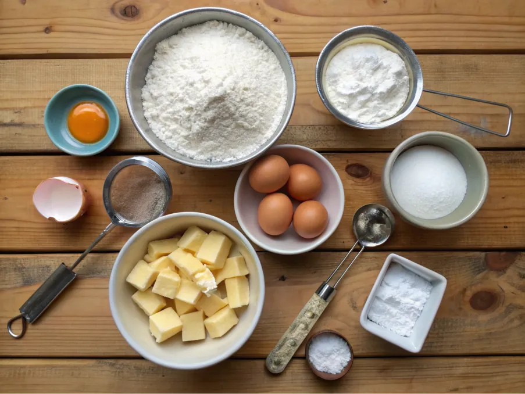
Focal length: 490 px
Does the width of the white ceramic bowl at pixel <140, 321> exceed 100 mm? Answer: Yes
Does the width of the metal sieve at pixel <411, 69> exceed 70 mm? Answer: Yes
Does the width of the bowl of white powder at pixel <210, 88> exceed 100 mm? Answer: Yes
